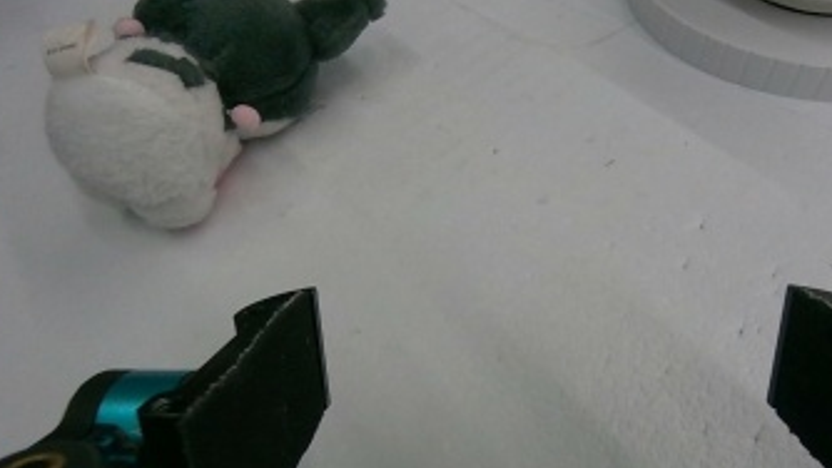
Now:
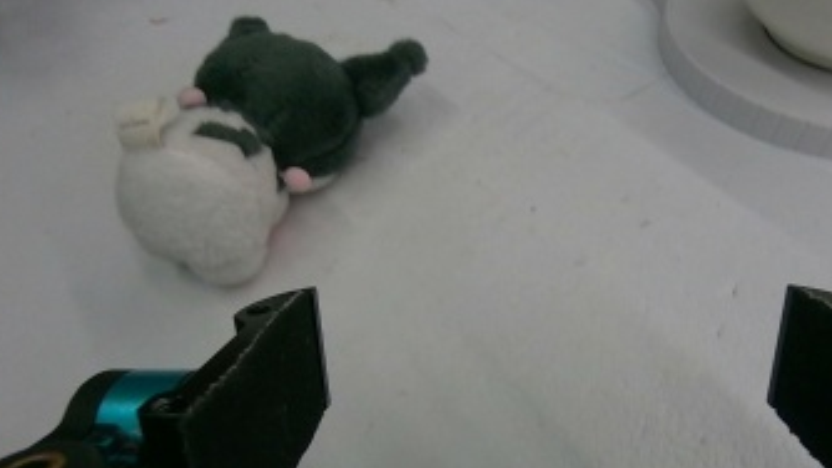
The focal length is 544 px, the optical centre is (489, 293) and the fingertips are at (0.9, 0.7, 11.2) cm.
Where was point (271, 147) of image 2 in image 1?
[216, 82]
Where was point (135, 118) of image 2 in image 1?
[63, 42]
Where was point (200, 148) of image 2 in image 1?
[135, 75]
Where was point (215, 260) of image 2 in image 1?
[156, 197]
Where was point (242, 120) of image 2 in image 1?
[183, 51]
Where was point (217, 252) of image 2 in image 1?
[158, 189]
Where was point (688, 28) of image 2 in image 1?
out of view
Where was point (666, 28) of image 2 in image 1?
out of view
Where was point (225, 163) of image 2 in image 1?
[163, 91]
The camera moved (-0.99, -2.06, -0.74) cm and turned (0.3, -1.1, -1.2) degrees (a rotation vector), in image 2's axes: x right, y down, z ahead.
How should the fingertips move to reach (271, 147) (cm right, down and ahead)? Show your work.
Same point in image 1: (216, 82)
Lens distortion: small
Without the rotation = (216, 82) rotated by (-0.3, 1.1, 1.2) degrees = (234, 82)
Disparity in y = 82 − 147 = -65 px
Pixels from centre = 82 − 293 = -211 px
Depth = (focal length × move down − pixels from centre × move ahead) / disparity = (544 × (-2.06) − (-211) × (-0.74)) / (-65) = (-1120.64 − 156.14) / (-65) = -1276.78 / (-65) = 19.6 cm
Right of the camera = (x − centre x) × depth / focal length = (271 − 489) × 19.6 / 544 = -7.9 cm
Down from the camera = (y − centre y) × depth / focal length = (147 − 293) × 19.6 / 544 = -5.3 cm
Offset = (right, down, depth) − fingertips = (-7.9, -5.3, 19.6) − (0.9, 0.7, 11.2) = (-8.8, -6.0, 8.4) cm
Between the fingers? no
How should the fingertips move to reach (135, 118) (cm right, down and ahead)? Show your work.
Same point in image 1: (63, 42)
Lens distortion: small
Without the rotation = (63, 42) rotated by (-0.3, 1.1, 1.2) degrees = (86, 40)
Disparity in y = 40 − 118 = -78 px
Pixels from centre = 40 − 293 = -253 px
Depth = (focal length × move down − pixels from centre × move ahead) / disparity = (544 × (-2.06) − (-253) × (-0.74)) / (-78) = (-1120.64 − 187.22) / (-78) = -1307.86 / (-78) = 16.8 cm
Right of the camera ≈ -11.1 cm
Down from the camera ≈ -5.5 cm
Offset = (right, down, depth) − fingertips = (-11.1, -5.5, 16.8) − (0.9, 0.7, 11.2) = (-12.0, -6.2, 5.6) cm
Between the fingers? no
